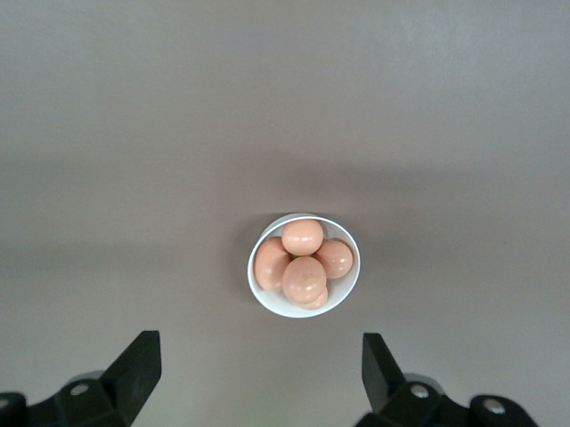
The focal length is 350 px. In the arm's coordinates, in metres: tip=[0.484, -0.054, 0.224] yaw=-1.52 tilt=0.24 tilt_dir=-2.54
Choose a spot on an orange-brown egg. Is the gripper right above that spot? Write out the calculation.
Orange-brown egg: at (333, 253)
Going straight down, the gripper lands at: (248, 206)
Offset right in the picture ~ 0.084 m
Offset up in the picture ~ -0.043 m
Picture right, in the arm's axes = (cos(yaw), sin(yaw)) = (cos(-1.52), sin(-1.52)) = (0.051, -0.999)
Picture up, in the arm's axes = (-sin(yaw), cos(yaw)) = (0.999, 0.051)
Move = offset right * picture right + offset up * picture up = 0.084 * (0.051, -0.999) + (-0.043) * (0.999, 0.051) = (-0.039, -0.086) m
New position = tip + move = (0.484, -0.054) + (-0.039, -0.086) = (0.445, -0.140) m
Distance to move = sqrt((-0.039)**2 + (-0.086)**2) = 0.094 m
Lined up (within 0.02 m)? 0.094 >= 0.02, so no
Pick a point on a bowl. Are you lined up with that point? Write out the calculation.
Bowl: at (273, 302)
Going straight down, the gripper lands at: (248, 206)
Offset right in the picture ~ 0.021 m
Offset up in the picture ~ -0.097 m
Picture right, in the arm's axes = (cos(yaw), sin(yaw)) = (cos(-1.52), sin(-1.52)) = (0.051, -0.999)
Picture up, in the arm's axes = (-sin(yaw), cos(yaw)) = (0.999, 0.051)
Move = offset right * picture right + offset up * picture up = 0.021 * (0.051, -0.999) + (-0.097) * (0.999, 0.051) = (-0.096, -0.026) m
New position = tip + move = (0.484, -0.054) + (-0.096, -0.026) = (0.388, -0.080) m
Distance to move = sqrt((-0.096)**2 + (-0.026)**2) = 0.099 m
Lined up (within 0.02 m)? 0.099 >= 0.02, so no
